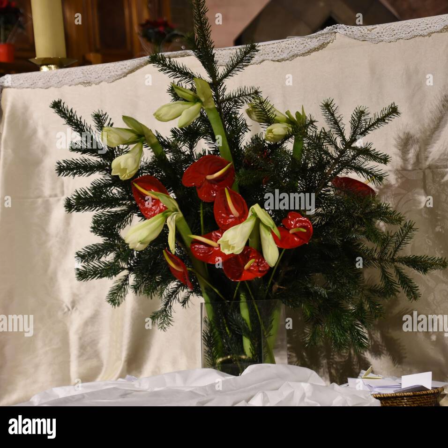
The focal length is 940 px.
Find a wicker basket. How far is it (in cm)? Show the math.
Location: (410, 398)
Opposite edges: (372, 395), (439, 396)
Apparent size = sqrt((439 - 372)**2 + (396 - 395)**2) = 67 px
Physical size ~ 14.5 cm
Distance from the camera = focal length * physical size / apparent size = 940 * 14.5 / 67 = 203.4 cm
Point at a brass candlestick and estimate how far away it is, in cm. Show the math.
Location: (52, 63)
Opposite edges: (30, 62), (76, 61)
Apparent size = sqrt((76 - 30)**2 + (62 - 61)**2) = 46 px
Physical size ~ 13.5 cm
Distance from the camera = focal length * physical size / apparent size = 940 * 13.5 / 46 = 275.9 cm
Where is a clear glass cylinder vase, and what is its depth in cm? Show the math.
Location: (242, 334)
Opposite edges: (200, 339), (285, 329)
Apparent size = sqrt((285 - 200)**2 + (339 - 329)**2) = 86 px
Physical size ~ 17.7 cm
Distance from the camera = focal length * physical size / apparent size = 940 * 17.7 / 86 = 193.5 cm
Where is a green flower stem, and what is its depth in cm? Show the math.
Location: (195, 263)
Opposite edges: (179, 216), (212, 316)
Apparent size = sqrt((212 - 179)**2 + (316 - 216)**2) = 105 px
Physical size ~ 22.2 cm
Distance from the camera = focal length * physical size / apparent size = 940 * 22.2 / 105 = 198.7 cm
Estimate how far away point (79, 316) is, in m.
2.571
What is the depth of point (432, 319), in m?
2.293
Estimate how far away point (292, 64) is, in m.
2.422
